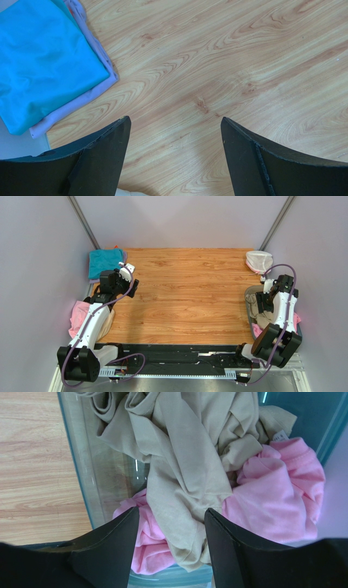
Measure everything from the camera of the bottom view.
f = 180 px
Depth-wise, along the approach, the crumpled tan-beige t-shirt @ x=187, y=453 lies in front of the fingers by 5.4cm.
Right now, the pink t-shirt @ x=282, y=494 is 11.9cm from the gripper tips.
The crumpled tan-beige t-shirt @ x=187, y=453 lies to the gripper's right.
